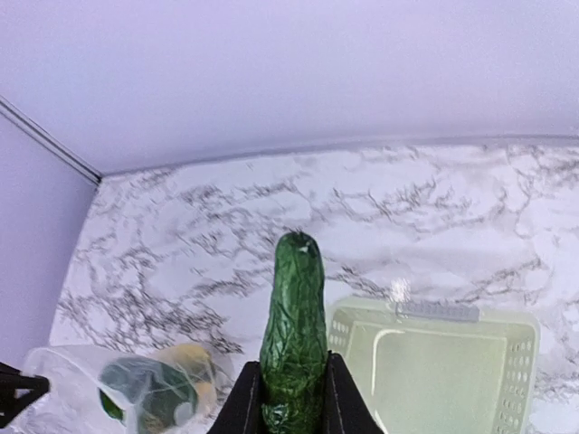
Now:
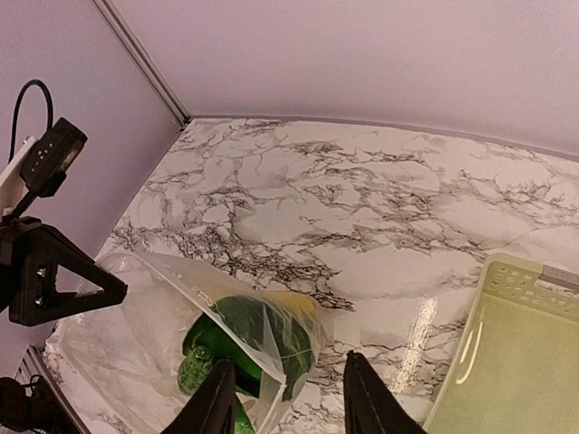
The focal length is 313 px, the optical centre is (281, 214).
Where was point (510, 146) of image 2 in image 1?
[388, 148]
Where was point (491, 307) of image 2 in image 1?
[370, 334]
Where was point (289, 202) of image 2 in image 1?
[181, 256]
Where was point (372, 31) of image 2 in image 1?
[211, 74]
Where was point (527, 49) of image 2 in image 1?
[372, 47]
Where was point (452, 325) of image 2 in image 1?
hidden
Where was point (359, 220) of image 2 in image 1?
[238, 264]
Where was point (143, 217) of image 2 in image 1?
[78, 287]
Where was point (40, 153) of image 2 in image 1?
moved
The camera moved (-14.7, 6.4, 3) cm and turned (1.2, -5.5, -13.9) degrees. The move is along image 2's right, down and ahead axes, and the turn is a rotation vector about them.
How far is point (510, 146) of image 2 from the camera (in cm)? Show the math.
Match in image 1: (388, 148)
Lens distortion: too large to triangulate
Depth by eye ≈ 40.1 cm
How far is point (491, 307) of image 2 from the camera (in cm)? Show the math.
Match in image 1: (370, 334)
Lens distortion: too large to triangulate
Depth by eye ≈ 29.8 cm
